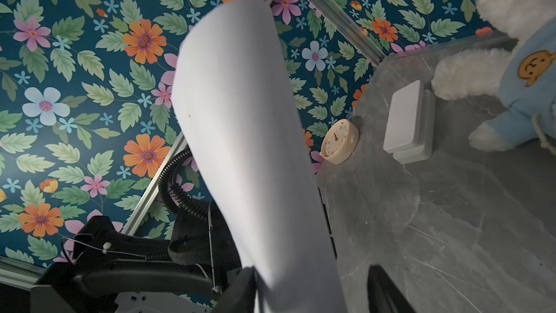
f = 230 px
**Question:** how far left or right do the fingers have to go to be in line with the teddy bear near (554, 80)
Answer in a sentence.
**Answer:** Seen from the wrist camera, the teddy bear near (554, 80) is offset from the fingertips by 10 in right.

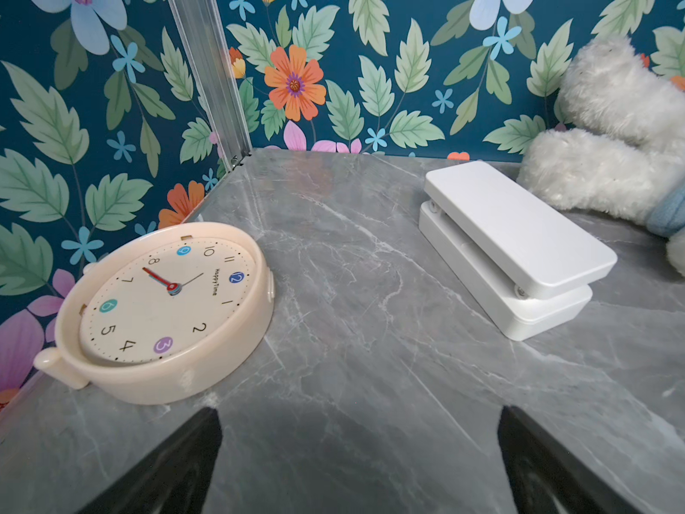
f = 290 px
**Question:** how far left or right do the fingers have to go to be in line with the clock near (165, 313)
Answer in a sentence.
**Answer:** Seen from the wrist camera, the clock near (165, 313) is offset from the fingertips by 5 in left.

